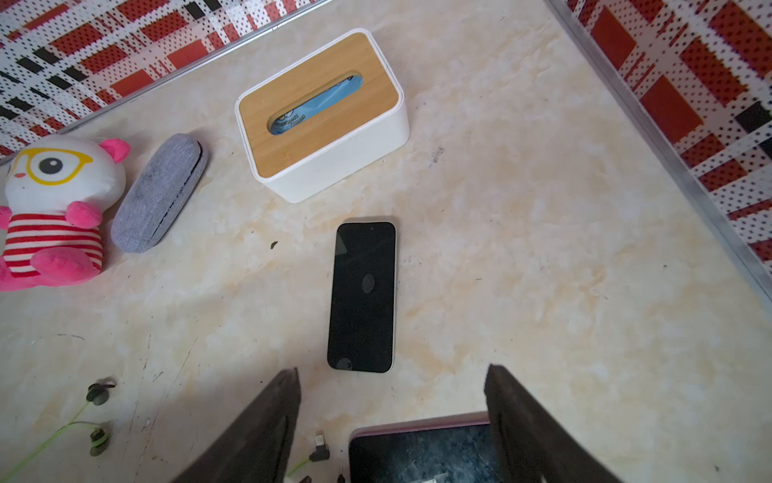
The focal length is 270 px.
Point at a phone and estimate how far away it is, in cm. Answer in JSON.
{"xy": [360, 343], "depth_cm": 28.2}
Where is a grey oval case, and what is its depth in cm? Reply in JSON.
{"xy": [159, 193], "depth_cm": 34.3}
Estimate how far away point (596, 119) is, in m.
0.309
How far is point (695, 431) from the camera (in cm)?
22.4
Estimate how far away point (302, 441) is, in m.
0.275
